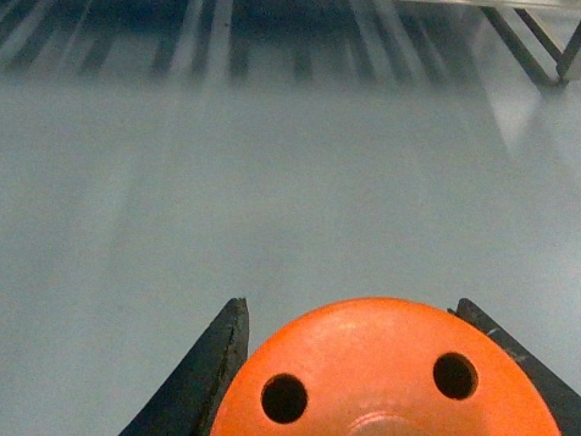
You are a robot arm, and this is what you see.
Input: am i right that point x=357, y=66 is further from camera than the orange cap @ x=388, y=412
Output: Yes.
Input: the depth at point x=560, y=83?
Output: About 133.9 centimetres.
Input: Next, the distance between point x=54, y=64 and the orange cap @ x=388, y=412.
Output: About 137.9 centimetres.
